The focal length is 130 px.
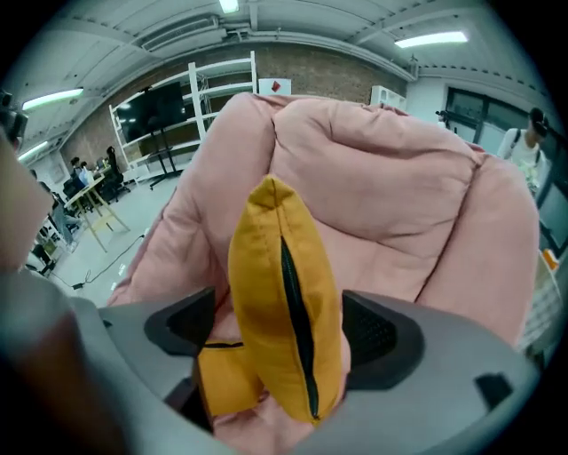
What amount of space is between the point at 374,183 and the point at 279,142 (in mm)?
169

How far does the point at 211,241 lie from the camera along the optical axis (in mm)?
257

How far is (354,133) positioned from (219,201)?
0.805 ft

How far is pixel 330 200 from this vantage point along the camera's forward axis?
0.19 metres

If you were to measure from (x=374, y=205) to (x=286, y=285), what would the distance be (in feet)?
0.52

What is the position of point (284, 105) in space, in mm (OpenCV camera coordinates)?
(13, -249, 217)

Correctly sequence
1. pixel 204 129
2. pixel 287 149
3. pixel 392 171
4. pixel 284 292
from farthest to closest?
pixel 204 129
pixel 287 149
pixel 392 171
pixel 284 292

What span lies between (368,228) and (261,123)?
10.83 inches

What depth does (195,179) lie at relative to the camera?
0.22 m

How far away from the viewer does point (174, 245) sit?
0.705 feet

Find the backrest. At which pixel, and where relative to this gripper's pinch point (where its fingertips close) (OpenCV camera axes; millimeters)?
[382,187], offset (142, -106, 39)

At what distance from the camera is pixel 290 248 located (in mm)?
93

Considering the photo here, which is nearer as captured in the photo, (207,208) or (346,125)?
(346,125)

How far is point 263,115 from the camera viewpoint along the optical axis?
232 mm

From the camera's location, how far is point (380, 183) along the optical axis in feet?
0.48

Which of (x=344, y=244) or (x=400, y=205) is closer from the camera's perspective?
(x=400, y=205)

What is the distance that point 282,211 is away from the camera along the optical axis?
0.09m

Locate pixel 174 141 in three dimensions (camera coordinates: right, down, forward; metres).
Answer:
(-2.128, -1.765, 2.061)
